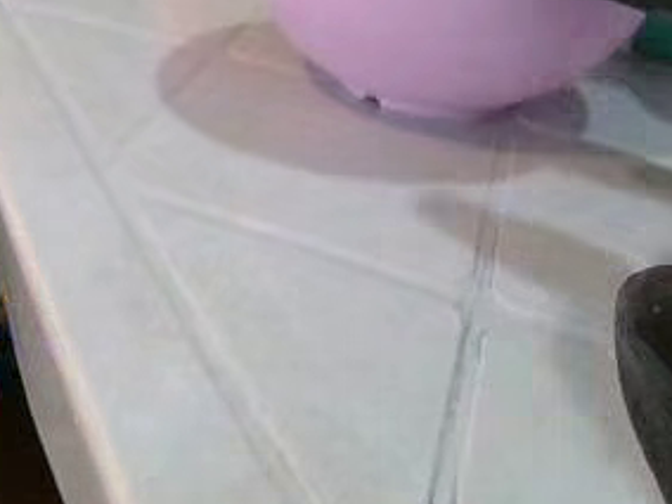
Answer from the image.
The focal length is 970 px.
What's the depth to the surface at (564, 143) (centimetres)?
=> It's roughly 31.9 cm from the lens.
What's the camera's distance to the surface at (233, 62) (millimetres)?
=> 353 mm.
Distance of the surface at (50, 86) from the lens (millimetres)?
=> Looks like 322 mm.
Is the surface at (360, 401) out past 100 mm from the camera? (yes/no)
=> yes
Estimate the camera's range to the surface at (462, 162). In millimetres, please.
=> About 299 mm.
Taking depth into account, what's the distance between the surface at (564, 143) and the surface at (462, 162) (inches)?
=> roughly 1.6 in
